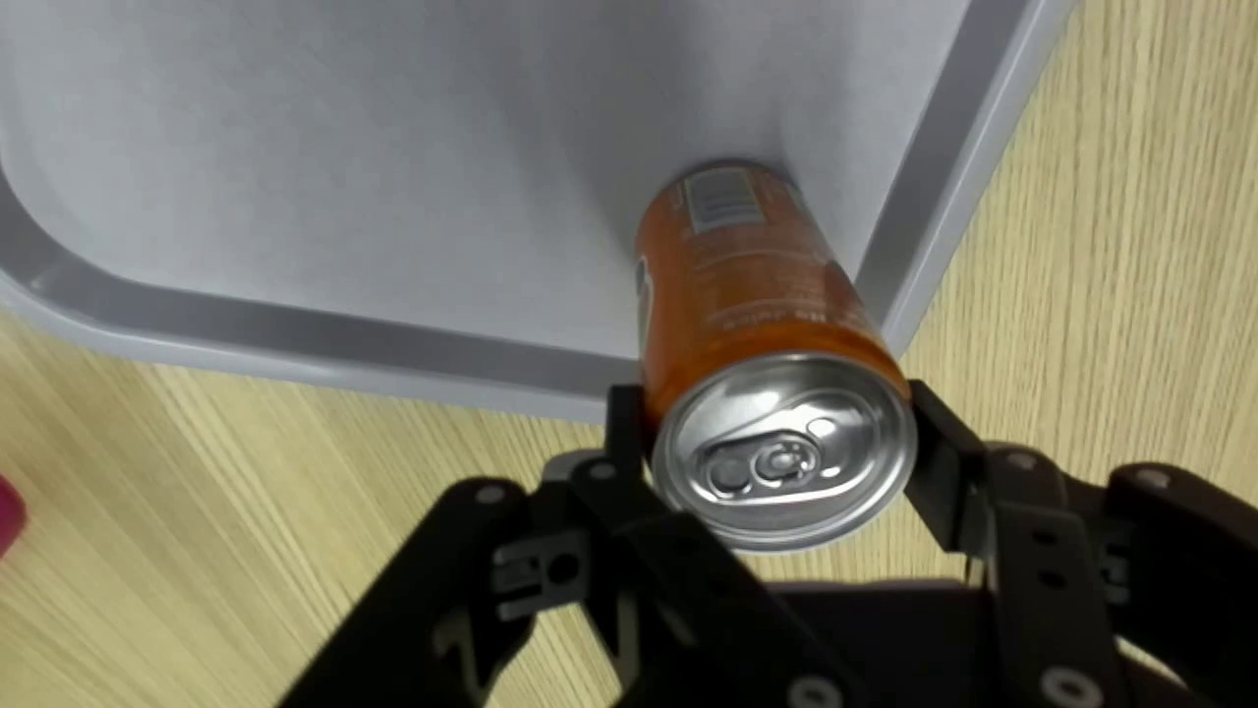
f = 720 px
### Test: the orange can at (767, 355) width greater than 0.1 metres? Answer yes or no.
no

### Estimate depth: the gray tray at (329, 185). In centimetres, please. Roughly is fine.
22

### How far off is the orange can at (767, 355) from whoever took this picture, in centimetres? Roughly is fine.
14

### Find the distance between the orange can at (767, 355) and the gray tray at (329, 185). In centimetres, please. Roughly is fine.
15

